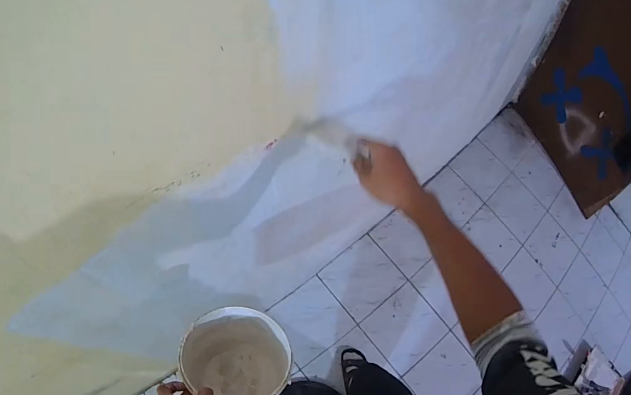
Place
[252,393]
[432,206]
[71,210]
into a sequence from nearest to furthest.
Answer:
[71,210]
[432,206]
[252,393]

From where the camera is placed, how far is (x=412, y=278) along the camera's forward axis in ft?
5.415

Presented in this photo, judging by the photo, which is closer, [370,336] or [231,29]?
[231,29]

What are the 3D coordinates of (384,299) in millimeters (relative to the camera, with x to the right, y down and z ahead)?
(306, 431, 1607)

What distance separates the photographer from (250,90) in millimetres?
489

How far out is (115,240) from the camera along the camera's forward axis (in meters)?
0.520

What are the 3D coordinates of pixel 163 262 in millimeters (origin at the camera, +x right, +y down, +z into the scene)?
(-275, 120, 658)

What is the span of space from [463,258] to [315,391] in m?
1.096

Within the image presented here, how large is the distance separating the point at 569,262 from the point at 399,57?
1.721 meters

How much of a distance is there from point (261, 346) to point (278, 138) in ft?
1.392

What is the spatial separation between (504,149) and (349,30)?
183.3cm

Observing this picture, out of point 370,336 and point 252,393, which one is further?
point 370,336

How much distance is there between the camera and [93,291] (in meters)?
0.569

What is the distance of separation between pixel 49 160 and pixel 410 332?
5.104ft

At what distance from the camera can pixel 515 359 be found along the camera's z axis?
0.332m

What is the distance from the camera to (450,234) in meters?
0.480

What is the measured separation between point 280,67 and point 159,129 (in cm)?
18.4

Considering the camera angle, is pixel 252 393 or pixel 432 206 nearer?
pixel 432 206

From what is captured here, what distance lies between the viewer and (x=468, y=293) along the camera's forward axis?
1.480 feet

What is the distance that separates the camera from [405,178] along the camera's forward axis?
0.530 m

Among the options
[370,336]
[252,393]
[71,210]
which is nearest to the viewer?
[71,210]

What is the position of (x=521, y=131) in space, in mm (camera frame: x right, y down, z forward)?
(1337, -405, 2189)

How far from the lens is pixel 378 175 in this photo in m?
0.532
